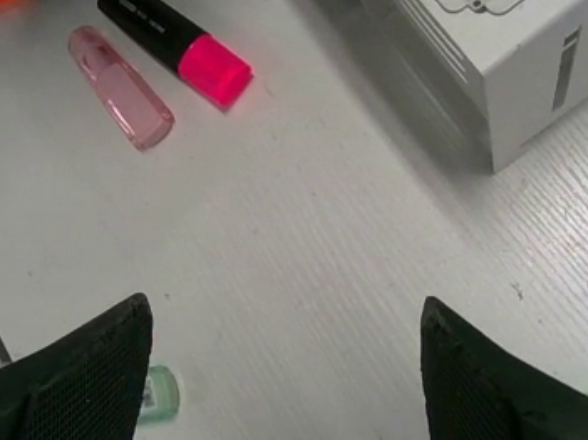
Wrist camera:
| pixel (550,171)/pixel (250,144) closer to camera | Pixel (550,171) |
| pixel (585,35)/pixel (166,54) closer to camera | Pixel (585,35) |
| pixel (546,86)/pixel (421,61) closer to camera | Pixel (546,86) |
